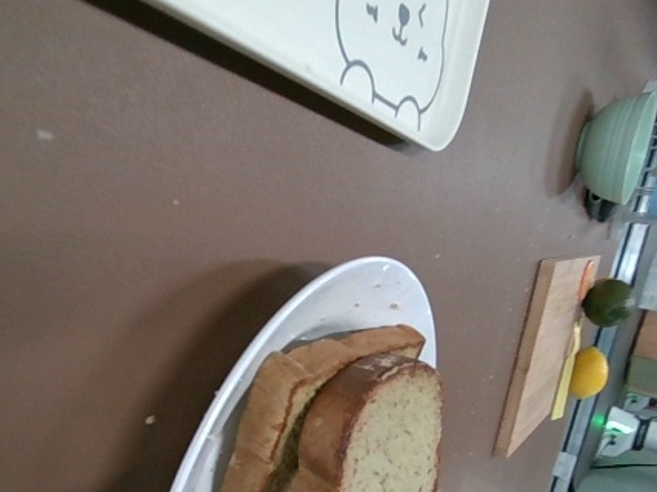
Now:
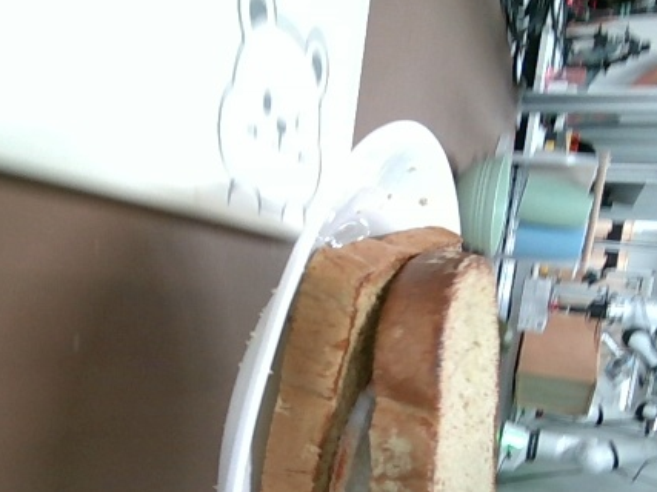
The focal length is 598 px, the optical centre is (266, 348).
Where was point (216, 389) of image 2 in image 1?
hidden
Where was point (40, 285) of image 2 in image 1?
[148, 129]
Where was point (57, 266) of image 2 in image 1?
[165, 114]
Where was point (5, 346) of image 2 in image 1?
[110, 183]
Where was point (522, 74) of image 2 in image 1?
out of view
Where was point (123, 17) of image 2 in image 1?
out of view
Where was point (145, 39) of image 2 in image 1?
out of view
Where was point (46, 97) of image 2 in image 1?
out of view
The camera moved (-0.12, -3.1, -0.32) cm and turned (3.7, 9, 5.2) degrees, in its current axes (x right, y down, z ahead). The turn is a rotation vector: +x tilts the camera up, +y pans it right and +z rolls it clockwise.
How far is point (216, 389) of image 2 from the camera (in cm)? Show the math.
Match in image 1: hidden, so can't triangulate
Depth by eye ≈ 28.0 cm
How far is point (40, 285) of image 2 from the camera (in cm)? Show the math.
Match in image 1: (148, 129)
Lens distortion: small
Without the rotation = (148, 129) rotated by (-3.7, -9, -5.2) degrees = (32, 179)
Shift in y = 179 - 285 = -106 px
Pixels from centre = 179 - 348 = -169 px
Depth = (focal length * move down - pixels from centre * move ahead) / shift = (598 * (-3.1) - (-169) * (-0.32)) / (-106) = (-1853.8 - 54.08) / (-106) = -1907.88 / (-106) = 18.0 cm
